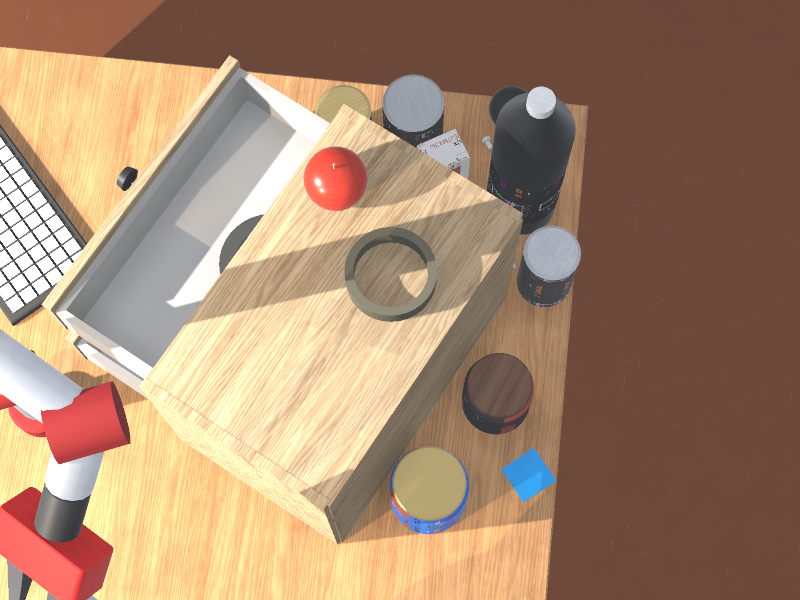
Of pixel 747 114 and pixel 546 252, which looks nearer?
pixel 546 252

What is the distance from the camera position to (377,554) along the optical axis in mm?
1744

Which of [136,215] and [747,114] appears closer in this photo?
[136,215]

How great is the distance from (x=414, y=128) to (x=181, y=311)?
367mm

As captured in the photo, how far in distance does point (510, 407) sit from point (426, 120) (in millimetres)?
357

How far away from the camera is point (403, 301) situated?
152.9cm

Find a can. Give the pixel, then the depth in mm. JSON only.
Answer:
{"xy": [548, 266], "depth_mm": 1712}

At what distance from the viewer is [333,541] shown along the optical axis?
174.1 cm

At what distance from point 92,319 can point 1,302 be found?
0.250 m

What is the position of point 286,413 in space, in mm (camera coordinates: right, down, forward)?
(-114, 114, 1497)

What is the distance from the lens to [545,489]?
1.764m

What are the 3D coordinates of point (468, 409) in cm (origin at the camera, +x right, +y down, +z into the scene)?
(7.9, 12.7, 173.4)

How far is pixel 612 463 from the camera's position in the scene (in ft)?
8.755

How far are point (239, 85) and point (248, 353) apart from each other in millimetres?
316

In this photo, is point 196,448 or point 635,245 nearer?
point 196,448

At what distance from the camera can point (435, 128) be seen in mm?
1795

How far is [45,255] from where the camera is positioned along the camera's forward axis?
6.015 feet

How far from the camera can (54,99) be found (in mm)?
1907
